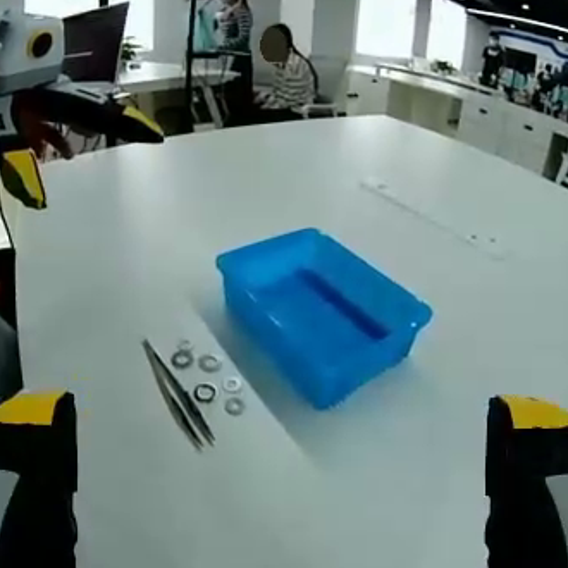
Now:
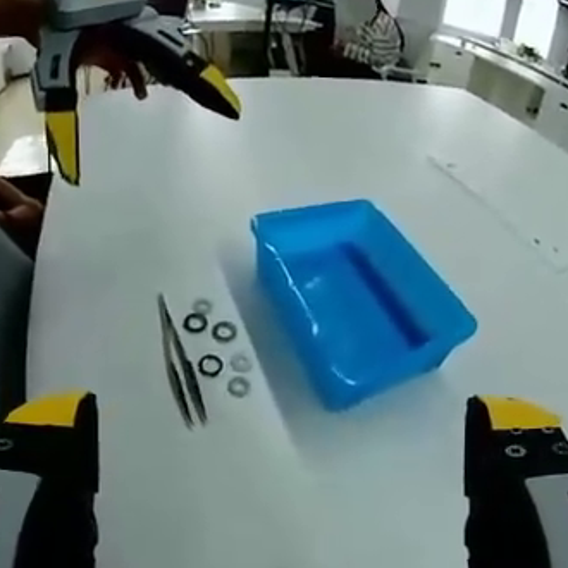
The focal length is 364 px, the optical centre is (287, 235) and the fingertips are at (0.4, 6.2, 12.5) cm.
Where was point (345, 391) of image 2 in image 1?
[328, 388]
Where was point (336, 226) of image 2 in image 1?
[290, 255]
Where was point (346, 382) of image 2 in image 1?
[330, 376]
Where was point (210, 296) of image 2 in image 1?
[190, 335]
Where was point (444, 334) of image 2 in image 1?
[404, 326]
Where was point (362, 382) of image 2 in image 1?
[341, 375]
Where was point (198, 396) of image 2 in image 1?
[201, 420]
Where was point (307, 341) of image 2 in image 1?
[285, 354]
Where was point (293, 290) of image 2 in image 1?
[264, 313]
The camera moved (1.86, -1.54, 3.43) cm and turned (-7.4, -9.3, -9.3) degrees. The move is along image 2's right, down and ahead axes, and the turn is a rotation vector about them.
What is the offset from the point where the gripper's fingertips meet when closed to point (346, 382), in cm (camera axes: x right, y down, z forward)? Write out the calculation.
Same point in image 1: (330, 376)
Lens distortion: small
With the camera's turn undone = (330, 376) rotated by (7.4, 9.3, 9.3) degrees = (369, 337)
Disparity in y = 337 − 382 = -45 px
Pixels from centre = 337 − 235 = 102 px
Depth = (focal length × move down − pixels from centre × move ahead) / disparity = (364 × (-1.54) − 102 × 3.43) / (-45) = (-560.56 − 349.86) / (-45) = -910.42 / (-45) = 20.2 cm
Right of the camera ≈ 3.6 cm
Down from the camera ≈ 8.8 cm
From the fingertips = (right, down, depth) − fingertips = (3.6, 8.8, 20.2) − (0.4, 6.2, 12.5) = (3.2, 2.6, 7.7) cm
Between the fingers? no
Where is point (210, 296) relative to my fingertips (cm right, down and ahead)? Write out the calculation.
Same point in image 1: (190, 335)
Lens distortion: too large to triangulate
Depth by eye ≈ 29.9 cm
Right of the camera = (x − centre x) × depth / focal length = (210 − 287) × 29.9 / 364 = -6.3 cm
Down from the camera = (y − centre y) × depth / focal length = (296 − 235) × 29.9 / 364 = 5.0 cm
From the fingertips = (right, down, depth) − fingertips = (-6.3, 5.0, 29.9) − (0.4, 6.2, 12.5) = (-6.7, -1.2, 17.4) cm
Between the fingers? no
